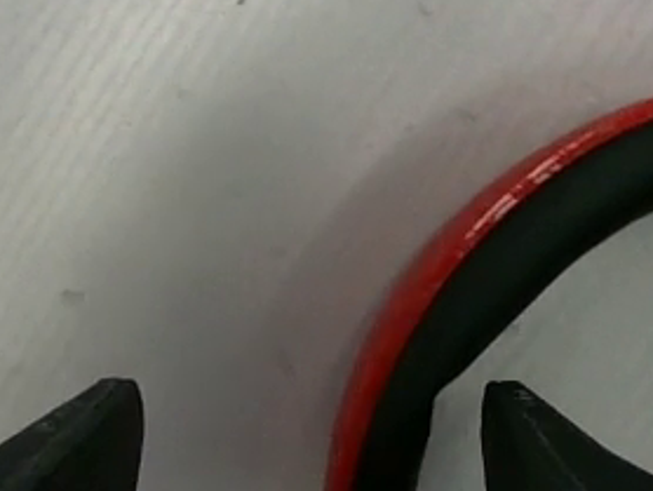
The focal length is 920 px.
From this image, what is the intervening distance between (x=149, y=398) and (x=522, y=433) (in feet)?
0.23

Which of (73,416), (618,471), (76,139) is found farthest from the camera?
(76,139)

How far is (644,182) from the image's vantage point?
0.459 feet

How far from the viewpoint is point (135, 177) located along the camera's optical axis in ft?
0.51

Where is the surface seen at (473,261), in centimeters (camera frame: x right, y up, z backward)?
(2.2, -0.2, -13.5)

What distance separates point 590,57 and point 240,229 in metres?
0.07

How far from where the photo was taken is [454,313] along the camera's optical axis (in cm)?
13.6

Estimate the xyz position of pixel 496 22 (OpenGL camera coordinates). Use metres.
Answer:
(0.030, 0.039, -0.161)

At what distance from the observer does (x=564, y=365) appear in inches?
6.73

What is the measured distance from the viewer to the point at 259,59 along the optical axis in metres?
0.16

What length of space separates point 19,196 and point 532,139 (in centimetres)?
8.9

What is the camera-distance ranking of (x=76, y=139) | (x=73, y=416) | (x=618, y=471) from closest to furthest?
(x=618, y=471), (x=73, y=416), (x=76, y=139)

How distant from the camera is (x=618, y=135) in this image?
138 mm

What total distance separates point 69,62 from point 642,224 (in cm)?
10.5

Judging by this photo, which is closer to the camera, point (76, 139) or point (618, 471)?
point (618, 471)

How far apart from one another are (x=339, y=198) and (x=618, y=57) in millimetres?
56

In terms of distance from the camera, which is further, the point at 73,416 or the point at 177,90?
the point at 177,90

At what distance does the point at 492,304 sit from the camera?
13.8 cm

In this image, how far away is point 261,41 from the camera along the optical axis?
0.513ft

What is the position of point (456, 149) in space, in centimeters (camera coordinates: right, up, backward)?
(2.3, 1.7, -16.3)

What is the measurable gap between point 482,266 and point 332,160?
0.04 metres

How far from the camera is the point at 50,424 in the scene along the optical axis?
124 mm

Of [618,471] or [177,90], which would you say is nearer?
[618,471]
